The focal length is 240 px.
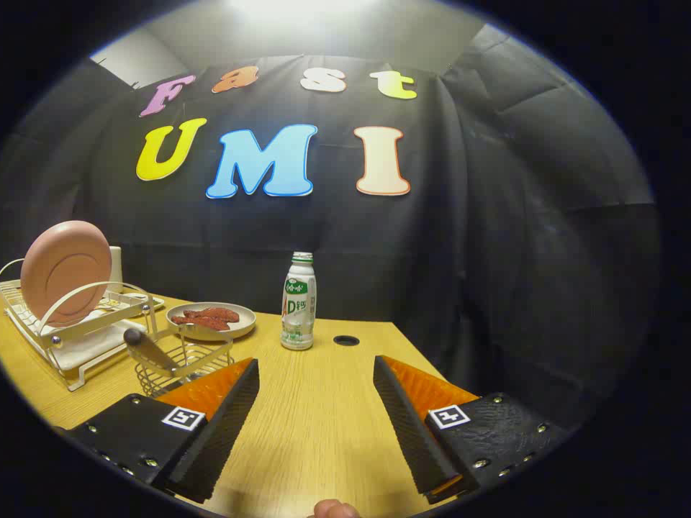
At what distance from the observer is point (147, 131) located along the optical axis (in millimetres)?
595

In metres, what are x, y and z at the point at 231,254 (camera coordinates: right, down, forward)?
(-0.323, -0.018, 0.617)

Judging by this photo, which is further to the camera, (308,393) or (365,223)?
(365,223)

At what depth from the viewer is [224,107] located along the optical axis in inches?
24.90

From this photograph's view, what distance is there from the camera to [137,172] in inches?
23.20

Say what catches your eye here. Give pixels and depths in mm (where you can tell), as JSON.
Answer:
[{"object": "small drink bottle", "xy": [299, 302], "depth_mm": 375}, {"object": "bench", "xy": [346, 340], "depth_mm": 438}, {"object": "small wire basket", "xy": [186, 365]}, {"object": "plate", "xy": [66, 272]}, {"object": "white wire dish rack", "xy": [76, 332]}, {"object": "spoon", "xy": [148, 346]}]

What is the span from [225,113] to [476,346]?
1222mm

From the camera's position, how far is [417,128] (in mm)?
683

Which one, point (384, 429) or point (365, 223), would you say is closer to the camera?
point (384, 429)

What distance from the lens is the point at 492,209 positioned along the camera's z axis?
583 mm

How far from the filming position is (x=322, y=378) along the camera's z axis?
28.5 cm

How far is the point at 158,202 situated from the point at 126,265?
29.2 centimetres

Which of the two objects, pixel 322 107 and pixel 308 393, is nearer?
pixel 308 393

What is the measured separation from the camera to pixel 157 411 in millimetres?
49

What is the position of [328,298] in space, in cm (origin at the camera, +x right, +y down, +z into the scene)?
(-4.5, 12.4, 63.0)

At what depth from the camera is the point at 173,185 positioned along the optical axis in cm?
60.7

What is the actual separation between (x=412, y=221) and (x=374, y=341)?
403mm

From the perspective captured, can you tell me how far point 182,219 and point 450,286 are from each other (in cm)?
86.8
